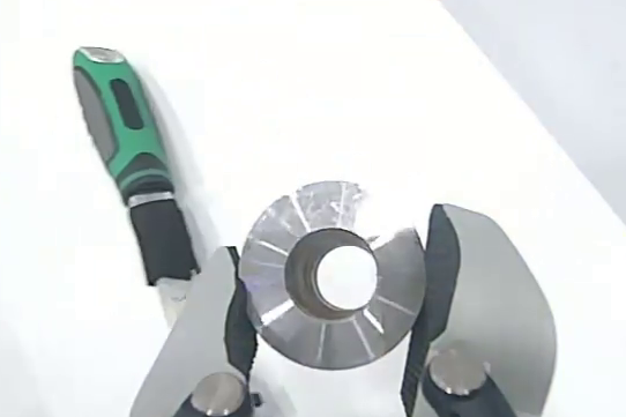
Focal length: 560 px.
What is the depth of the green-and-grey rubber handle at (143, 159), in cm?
21.8
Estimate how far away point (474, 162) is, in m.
0.215
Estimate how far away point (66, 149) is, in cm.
27.2
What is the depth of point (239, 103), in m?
0.250
